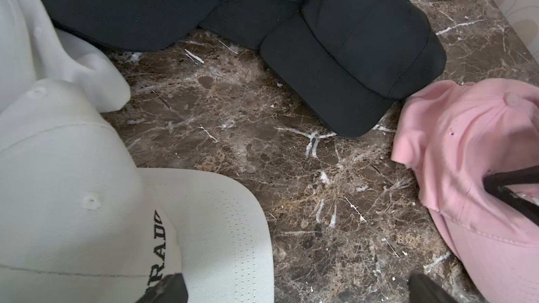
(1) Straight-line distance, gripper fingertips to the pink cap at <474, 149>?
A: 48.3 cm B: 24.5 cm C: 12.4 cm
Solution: B
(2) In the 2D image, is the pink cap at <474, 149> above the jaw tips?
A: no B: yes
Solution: B
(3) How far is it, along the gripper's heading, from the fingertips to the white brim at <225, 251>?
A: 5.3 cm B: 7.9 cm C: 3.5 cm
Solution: B
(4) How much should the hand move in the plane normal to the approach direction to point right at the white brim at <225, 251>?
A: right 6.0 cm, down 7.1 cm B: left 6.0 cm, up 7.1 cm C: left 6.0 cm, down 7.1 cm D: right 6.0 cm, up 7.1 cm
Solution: C
